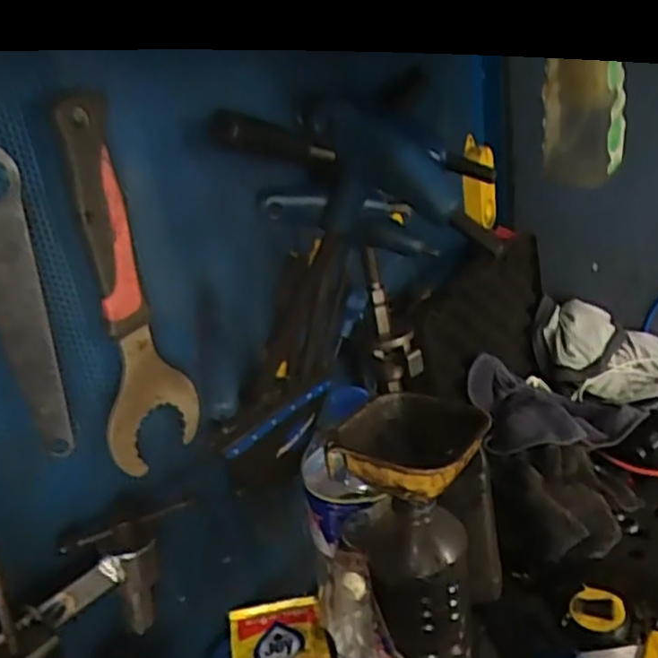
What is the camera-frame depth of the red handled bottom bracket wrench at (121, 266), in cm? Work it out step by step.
Edge pixels: (82, 89), (148, 472)
Real size across the view ≈ 25.4 cm
Size in pixels = √((148 - 82)² + (472 - 89)²) = 389 px
Focal length ≈ 690 px
Depth = focal length × real size / size in pixels = 690 × 25.4 / 389 = 45.1 cm
